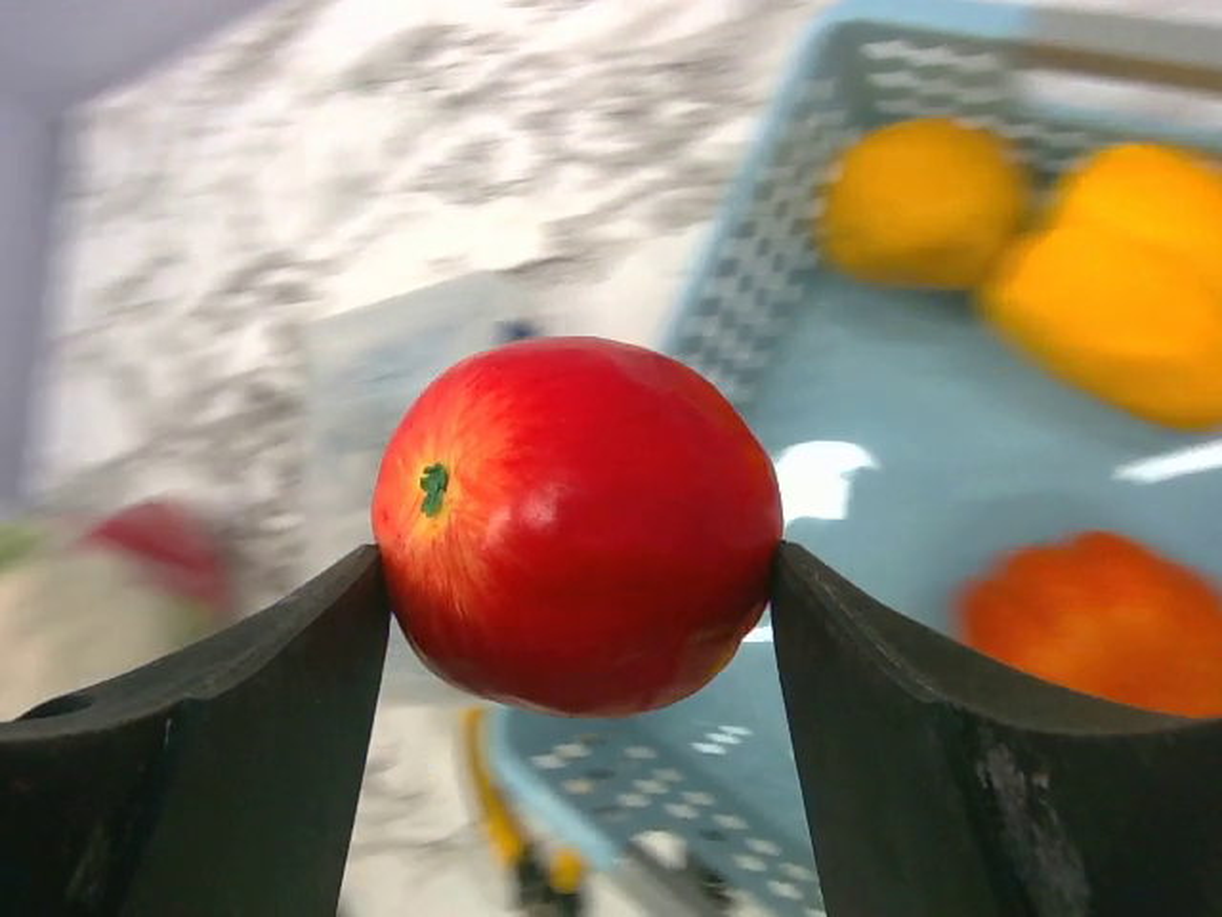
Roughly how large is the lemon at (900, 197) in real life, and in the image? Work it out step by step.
Physical span ≈ 5.7 cm
Edge pixels: (838, 175), (1011, 236)
Span in pixels = √((1011 - 838)² + (236 - 175)²) = 183 px
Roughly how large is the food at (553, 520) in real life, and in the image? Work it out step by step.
Physical span ≈ 7.1 cm
Edge pixels: (378, 482), (770, 567)
Span in pixels = √((770 - 378)² + (567 - 482)²) = 401 px
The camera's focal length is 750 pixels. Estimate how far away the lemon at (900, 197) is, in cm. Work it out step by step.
Distance from the camera = focal length × physical span / span in pixels = 750 × 5.7 / 183 = 23.4 cm
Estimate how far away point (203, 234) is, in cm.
53.2
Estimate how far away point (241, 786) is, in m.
0.08
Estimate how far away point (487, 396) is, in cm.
12.4
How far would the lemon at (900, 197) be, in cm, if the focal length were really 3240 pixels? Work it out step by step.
Distance from the camera = focal length × physical span / span in pixels = 3240 × 5.7 / 183 = 100.9 cm
